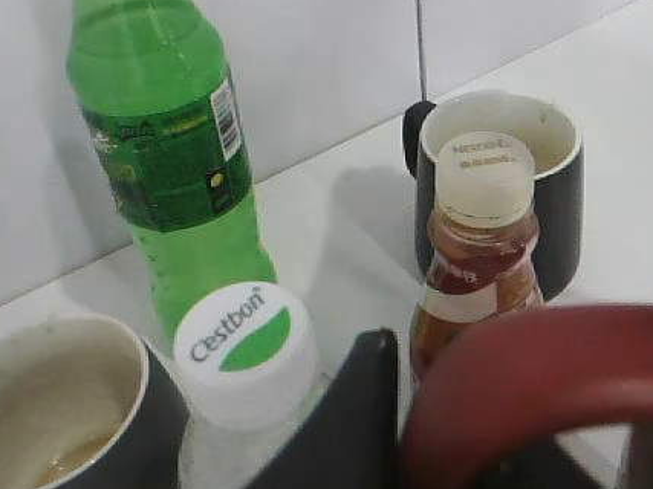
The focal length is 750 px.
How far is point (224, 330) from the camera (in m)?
0.177
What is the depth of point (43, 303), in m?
0.421
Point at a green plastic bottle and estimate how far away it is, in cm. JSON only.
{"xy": [156, 139], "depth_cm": 29.0}
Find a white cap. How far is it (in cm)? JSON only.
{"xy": [243, 381], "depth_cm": 16.7}
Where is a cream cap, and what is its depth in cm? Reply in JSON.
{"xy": [485, 184], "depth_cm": 23.5}
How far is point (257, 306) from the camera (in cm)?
18.1
